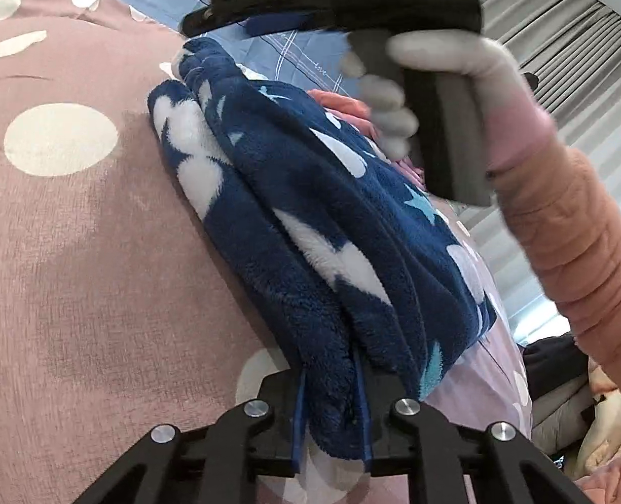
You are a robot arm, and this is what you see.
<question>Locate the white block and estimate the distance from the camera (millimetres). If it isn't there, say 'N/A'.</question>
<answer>N/A</answer>
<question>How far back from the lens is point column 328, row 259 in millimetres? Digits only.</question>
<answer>106</answer>
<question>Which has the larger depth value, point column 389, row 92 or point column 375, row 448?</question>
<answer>point column 389, row 92</answer>
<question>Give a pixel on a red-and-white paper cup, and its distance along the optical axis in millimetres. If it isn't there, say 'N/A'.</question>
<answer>N/A</answer>
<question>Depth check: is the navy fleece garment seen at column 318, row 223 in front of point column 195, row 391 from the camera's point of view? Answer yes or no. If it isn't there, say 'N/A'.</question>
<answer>no</answer>
